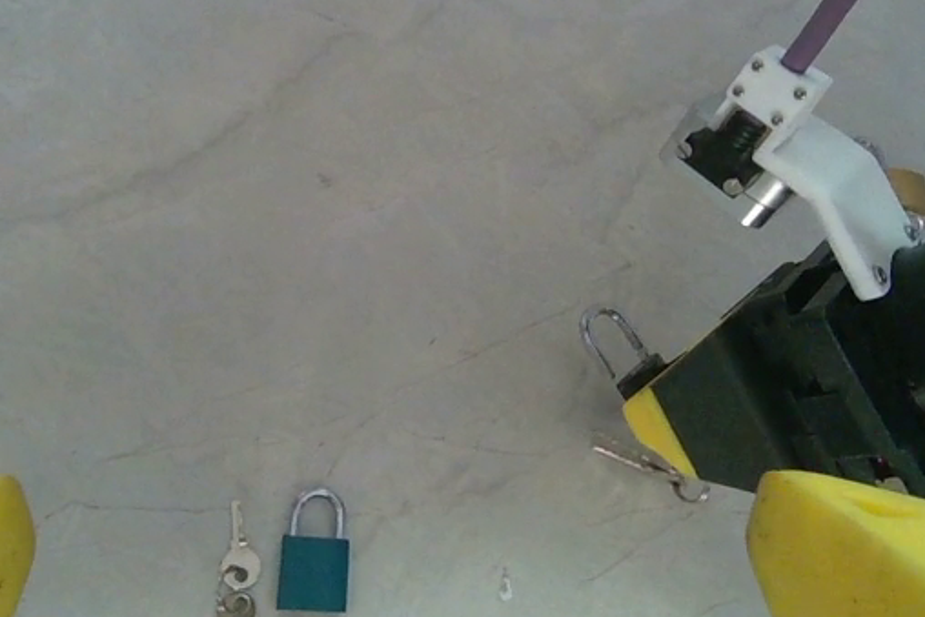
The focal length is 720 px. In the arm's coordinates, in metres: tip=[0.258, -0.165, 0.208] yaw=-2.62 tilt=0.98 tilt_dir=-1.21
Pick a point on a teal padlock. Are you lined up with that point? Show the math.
Teal padlock: at (314, 556)
Where the gripper would land, going straight down: (266, 592)
Gap right in the picture ≈ 0.015 m
Gap up in the picture ≈ 0.011 m
Picture right, in the arm's axes = (cos(yaw), sin(yaw)) = (cos(-2.62), sin(-2.62)) = (-0.867, -0.498)
Picture up, in the arm's axes = (-sin(yaw), cos(yaw)) = (0.498, -0.867)
Move = gap right * picture right + gap up * picture up = 0.015 * (-0.867, -0.498) + 0.011 * (0.498, -0.867) = (-0.008, -0.017) m
New position = tip + move = (0.258, -0.165) + (-0.008, -0.017) = (0.250, -0.182) m
Distance to move = sqrt((-0.008)^2 + (-0.017)^2) = 0.019 m
Lined up (within 0.02 m)? 0.019 < 0.02, so yes
